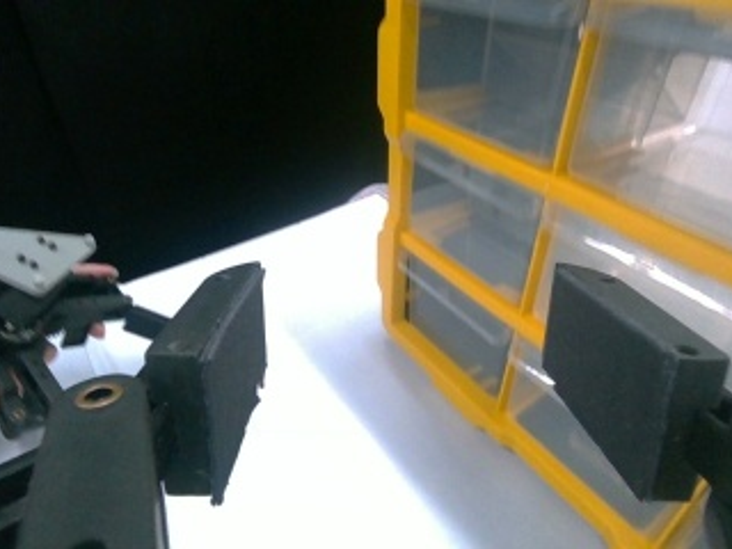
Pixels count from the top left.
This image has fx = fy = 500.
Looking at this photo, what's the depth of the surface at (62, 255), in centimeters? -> approx. 30.8 cm
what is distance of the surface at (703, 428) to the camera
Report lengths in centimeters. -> approx. 6.9 cm
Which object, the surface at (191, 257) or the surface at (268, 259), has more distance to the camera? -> the surface at (191, 257)
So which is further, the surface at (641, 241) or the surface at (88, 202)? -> the surface at (88, 202)
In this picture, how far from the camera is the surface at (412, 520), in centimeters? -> approx. 33.1 cm
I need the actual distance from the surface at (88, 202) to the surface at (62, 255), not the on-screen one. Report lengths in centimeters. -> approx. 99.1 cm
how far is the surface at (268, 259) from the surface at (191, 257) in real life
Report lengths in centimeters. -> approx. 87.7 cm
